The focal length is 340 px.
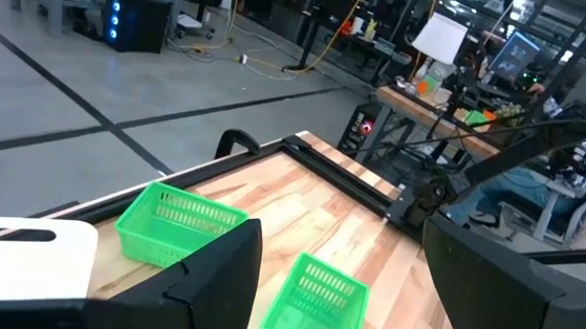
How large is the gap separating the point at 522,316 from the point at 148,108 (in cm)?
280.9

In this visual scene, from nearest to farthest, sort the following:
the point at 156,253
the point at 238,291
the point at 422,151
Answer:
the point at 238,291
the point at 156,253
the point at 422,151

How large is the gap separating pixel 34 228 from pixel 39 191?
1.486 m

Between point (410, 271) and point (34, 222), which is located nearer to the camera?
point (34, 222)

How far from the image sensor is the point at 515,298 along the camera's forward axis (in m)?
0.062

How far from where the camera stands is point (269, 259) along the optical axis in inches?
21.55

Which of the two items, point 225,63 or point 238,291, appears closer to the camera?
point 238,291

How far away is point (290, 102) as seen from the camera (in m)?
3.900

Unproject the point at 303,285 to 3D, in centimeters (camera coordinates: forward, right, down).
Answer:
(51.0, 1.6, 18.4)

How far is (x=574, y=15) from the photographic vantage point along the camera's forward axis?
3.685 m

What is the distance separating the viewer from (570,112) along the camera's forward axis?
52.2cm

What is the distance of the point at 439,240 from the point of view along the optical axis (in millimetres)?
91

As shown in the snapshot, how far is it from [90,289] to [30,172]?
1.616 m

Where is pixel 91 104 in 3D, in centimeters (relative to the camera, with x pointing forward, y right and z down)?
(234.7, -134.5, -40.2)

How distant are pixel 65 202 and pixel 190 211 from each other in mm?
1369

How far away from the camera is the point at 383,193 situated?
844 millimetres

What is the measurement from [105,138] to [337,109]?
279.4 cm

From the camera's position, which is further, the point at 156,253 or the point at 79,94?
the point at 79,94

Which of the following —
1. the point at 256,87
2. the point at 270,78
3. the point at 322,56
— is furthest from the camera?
the point at 322,56

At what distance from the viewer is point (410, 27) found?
14.369 ft

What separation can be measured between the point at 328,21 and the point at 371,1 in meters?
0.600

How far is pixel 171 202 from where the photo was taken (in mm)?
528

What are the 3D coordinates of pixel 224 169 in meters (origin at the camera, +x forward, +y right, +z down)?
(0.703, -0.138, 0.010)
